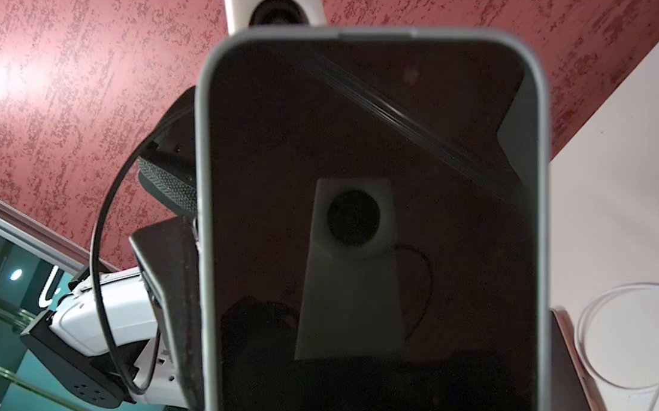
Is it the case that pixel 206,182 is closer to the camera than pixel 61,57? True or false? true
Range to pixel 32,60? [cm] around 65.4 centimetres
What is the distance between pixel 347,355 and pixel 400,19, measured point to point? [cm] around 57.9 centimetres
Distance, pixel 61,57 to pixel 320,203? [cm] around 71.0 centimetres
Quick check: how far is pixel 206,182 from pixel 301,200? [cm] around 1.9 centimetres
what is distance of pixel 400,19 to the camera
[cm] around 58.4 centimetres
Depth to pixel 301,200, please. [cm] around 8.3 centimetres
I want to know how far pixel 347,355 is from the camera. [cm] around 8.2 centimetres
